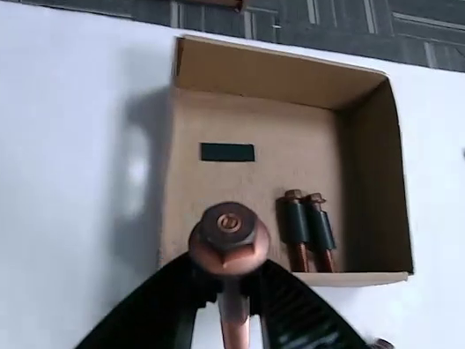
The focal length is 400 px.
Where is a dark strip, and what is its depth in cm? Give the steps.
Position in the image: (227, 153)
Edge pixels: (200, 152), (254, 152)
Apparent size = 254 - 200 = 54 px
Actual size ≈ 5.0 cm
Depth = focal length * actual size / apparent size = 400 * 5.0 / 54 = 37.0 cm
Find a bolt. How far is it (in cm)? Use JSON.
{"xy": [228, 239], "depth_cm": 11.2}
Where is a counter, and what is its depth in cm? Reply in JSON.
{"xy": [55, 167], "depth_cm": 31.5}
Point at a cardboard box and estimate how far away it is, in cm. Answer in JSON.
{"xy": [366, 167], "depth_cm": 37.2}
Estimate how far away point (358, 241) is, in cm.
36.1
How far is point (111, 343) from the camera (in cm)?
9.0
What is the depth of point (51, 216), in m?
0.30
